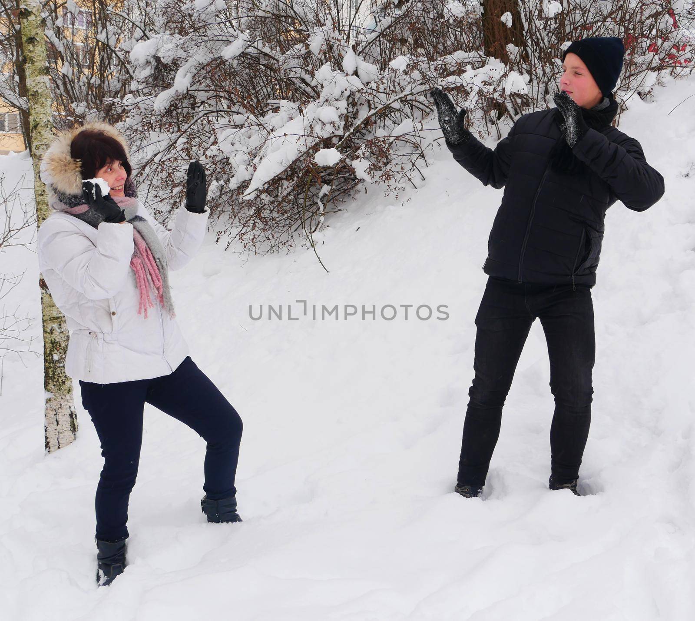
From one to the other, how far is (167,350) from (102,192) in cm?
64

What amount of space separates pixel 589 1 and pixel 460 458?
4781mm

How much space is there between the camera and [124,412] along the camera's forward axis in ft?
6.86

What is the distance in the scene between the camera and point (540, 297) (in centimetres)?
213

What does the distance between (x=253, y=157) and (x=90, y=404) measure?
4034 mm

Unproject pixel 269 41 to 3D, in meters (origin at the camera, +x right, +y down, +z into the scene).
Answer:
(-0.83, -2.88, 5.98)

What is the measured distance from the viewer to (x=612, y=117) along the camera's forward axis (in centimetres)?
208

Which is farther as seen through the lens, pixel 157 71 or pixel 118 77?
pixel 118 77

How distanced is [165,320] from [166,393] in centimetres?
29

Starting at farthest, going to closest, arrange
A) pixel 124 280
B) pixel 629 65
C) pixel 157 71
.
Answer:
pixel 157 71 → pixel 629 65 → pixel 124 280

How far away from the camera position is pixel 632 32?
191 inches

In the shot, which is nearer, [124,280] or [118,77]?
[124,280]

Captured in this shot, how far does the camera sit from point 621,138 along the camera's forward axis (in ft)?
6.71

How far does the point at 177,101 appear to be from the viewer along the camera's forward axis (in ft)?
21.1

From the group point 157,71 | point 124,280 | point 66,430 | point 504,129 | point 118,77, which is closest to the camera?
point 124,280

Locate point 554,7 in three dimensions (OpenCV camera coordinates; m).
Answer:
(1.66, -2.43, 4.48)

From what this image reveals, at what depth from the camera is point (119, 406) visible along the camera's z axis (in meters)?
2.08

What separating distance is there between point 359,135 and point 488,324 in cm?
424

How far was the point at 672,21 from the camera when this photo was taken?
4.90 m

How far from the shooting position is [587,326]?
6.93 feet

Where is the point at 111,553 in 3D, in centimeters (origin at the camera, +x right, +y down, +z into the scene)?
(-92, 95, 219)

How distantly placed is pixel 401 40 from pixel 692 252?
149 inches

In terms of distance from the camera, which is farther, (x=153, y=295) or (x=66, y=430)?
(x=66, y=430)
